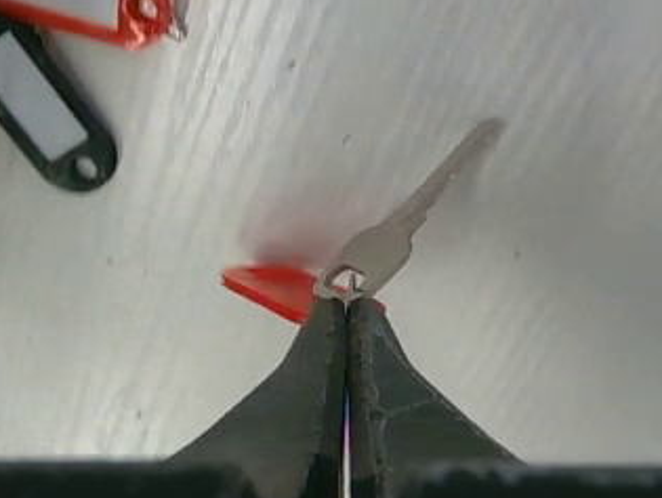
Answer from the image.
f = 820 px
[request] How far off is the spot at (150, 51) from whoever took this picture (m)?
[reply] 0.189 m.
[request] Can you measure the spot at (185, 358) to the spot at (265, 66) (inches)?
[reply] 3.2 in.
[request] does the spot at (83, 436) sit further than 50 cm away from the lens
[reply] No.
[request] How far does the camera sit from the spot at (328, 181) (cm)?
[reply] 19.0 cm.
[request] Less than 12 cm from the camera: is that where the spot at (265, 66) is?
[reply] No.
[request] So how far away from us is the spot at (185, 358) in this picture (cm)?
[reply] 21.9 cm.
